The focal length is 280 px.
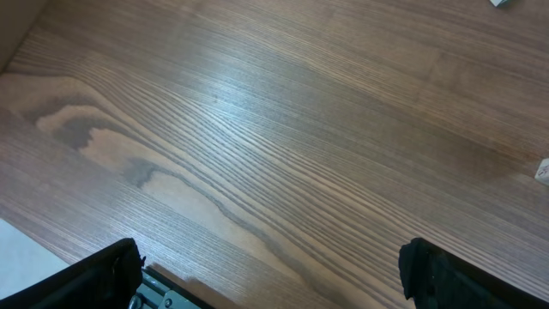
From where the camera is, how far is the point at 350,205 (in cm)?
36.9

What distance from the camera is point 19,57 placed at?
47.9cm

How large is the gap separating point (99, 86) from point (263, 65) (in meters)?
0.271

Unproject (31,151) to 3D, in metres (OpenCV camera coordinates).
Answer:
(-0.393, -0.006, 0.442)

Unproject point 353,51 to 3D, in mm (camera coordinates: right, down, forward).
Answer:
(115, -152, 409)

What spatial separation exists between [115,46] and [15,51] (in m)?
0.190

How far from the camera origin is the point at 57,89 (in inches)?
18.04

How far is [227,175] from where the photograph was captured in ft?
1.302

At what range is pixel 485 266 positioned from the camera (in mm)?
337

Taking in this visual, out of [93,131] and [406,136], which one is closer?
[406,136]

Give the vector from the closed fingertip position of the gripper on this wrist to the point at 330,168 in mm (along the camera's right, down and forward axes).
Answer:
(76, -15, 286)

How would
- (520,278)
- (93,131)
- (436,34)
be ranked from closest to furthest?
(520,278) < (436,34) < (93,131)

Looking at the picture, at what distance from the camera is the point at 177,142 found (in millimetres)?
415

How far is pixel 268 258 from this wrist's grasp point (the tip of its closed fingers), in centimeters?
29.3

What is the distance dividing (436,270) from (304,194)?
0.982 ft

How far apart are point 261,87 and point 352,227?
236 millimetres

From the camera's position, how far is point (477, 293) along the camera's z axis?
64 millimetres

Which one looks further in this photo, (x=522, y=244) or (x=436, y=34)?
(x=436, y=34)

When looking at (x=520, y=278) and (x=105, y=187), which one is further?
(x=105, y=187)

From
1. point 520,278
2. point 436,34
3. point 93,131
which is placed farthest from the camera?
point 93,131

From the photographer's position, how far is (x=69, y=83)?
0.457 metres

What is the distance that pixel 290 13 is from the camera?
1.422 ft

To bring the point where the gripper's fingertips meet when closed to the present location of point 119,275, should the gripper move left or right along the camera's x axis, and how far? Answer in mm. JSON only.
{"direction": "left", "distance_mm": 46}

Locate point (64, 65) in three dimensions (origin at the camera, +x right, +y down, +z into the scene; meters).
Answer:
(-0.357, -0.151, 0.465)

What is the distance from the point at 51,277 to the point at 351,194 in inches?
13.51

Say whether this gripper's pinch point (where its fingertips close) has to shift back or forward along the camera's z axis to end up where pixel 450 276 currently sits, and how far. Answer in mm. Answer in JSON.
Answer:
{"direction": "back", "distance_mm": 21}

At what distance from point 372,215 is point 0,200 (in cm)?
56.2
